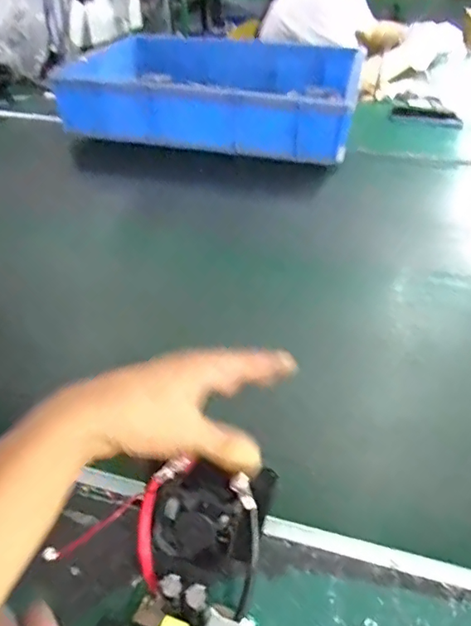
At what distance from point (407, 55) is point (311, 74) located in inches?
12.60

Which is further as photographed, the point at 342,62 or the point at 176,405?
the point at 342,62

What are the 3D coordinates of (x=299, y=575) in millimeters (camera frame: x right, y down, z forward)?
(51, 210, 395)

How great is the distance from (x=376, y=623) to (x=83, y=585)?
9.11 inches

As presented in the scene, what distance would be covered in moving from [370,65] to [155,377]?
1.12 m

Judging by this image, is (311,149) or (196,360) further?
(311,149)

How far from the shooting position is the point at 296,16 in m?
1.35

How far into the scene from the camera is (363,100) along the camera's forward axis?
120.1cm

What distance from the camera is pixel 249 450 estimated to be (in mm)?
331

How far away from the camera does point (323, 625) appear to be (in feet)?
1.21

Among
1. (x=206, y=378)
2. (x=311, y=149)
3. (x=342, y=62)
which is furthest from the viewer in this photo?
(x=342, y=62)

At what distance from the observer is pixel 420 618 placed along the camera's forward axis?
1.210 ft

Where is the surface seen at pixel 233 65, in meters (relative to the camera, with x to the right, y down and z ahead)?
(-0.005, -0.585, 1.174)

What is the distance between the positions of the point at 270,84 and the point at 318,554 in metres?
1.09

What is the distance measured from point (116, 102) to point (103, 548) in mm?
815

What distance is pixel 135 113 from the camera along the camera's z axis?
0.95m

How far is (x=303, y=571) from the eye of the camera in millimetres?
396

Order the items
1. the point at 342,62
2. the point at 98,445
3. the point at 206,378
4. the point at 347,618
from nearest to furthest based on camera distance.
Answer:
the point at 98,445
the point at 206,378
the point at 347,618
the point at 342,62

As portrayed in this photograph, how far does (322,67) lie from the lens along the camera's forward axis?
115.8 cm

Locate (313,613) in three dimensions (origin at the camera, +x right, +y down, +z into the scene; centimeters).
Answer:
(5.9, 22.8, 37.5)

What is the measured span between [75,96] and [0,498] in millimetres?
876

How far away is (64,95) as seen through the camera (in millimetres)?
951
